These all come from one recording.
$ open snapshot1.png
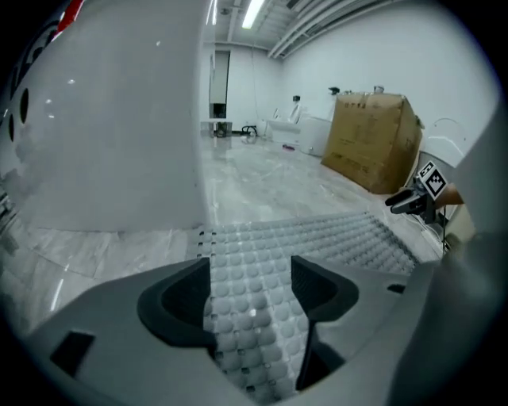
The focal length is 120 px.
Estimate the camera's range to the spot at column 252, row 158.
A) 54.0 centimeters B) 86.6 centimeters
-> B
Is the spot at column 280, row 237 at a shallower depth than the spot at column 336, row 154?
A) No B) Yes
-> B
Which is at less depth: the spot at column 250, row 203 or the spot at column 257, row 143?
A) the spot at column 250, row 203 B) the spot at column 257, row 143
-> A
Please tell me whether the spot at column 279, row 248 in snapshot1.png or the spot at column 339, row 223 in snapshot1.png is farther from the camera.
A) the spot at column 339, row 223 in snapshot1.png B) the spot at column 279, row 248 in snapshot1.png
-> A
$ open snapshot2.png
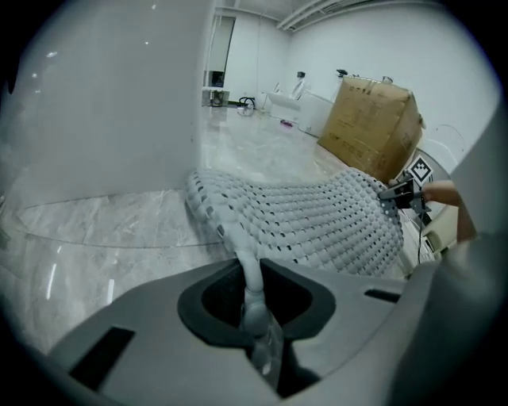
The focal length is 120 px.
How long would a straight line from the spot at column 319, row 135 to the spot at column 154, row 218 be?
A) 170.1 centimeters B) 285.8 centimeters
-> A
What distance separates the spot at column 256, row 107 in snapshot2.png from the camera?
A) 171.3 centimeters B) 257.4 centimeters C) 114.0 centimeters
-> B
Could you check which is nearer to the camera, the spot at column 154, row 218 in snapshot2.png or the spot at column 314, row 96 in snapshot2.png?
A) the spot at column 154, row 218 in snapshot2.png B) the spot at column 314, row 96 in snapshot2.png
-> A
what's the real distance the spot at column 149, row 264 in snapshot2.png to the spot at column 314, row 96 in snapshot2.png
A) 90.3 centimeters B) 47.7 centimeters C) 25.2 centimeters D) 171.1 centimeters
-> D
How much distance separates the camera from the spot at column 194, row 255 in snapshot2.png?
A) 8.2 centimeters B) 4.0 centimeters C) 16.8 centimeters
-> C
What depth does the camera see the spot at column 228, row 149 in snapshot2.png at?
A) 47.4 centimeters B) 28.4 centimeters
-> A
